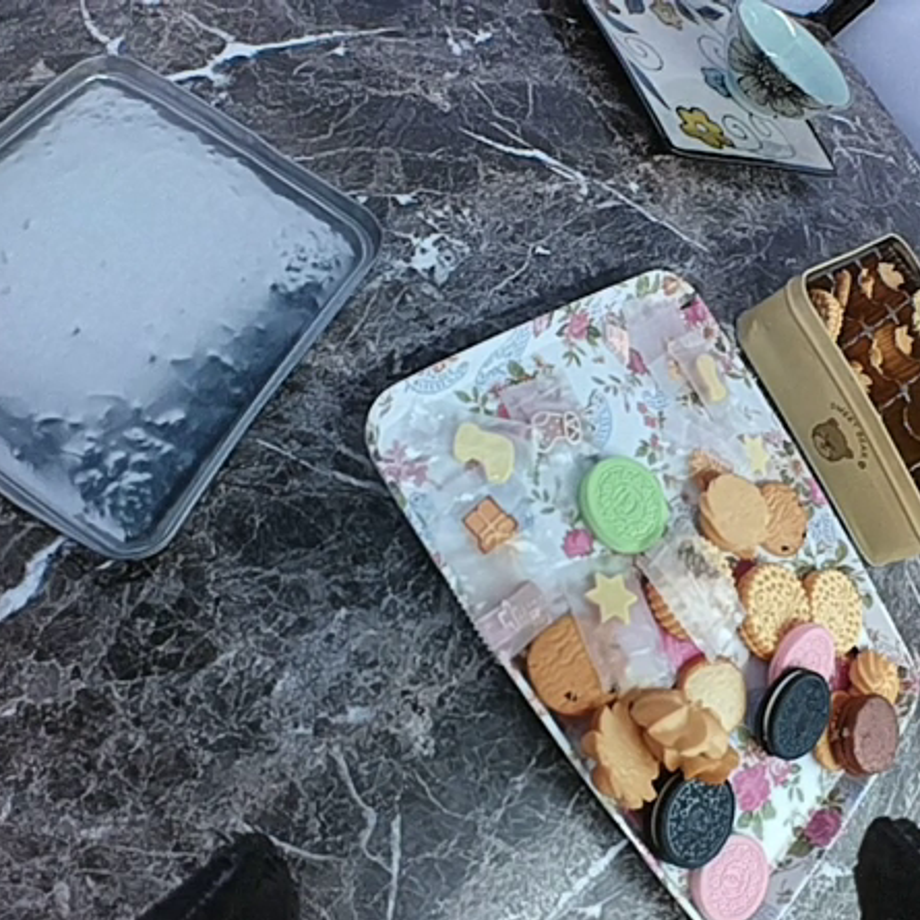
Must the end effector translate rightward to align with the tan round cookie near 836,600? Yes
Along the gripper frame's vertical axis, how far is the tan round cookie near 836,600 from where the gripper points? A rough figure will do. Down by 11 cm
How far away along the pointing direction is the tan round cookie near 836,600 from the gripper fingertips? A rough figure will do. About 25 cm
